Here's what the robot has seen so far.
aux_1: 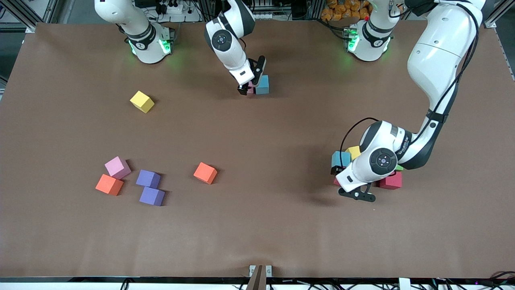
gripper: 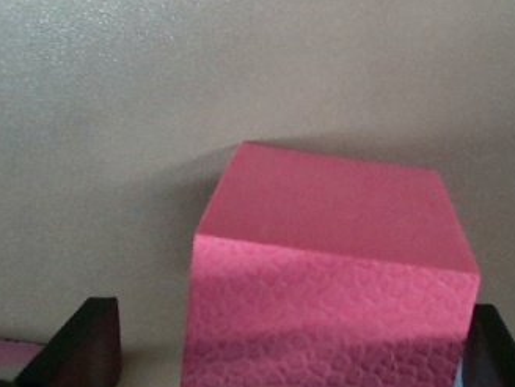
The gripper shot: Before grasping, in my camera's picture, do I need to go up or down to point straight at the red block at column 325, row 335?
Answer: Up.
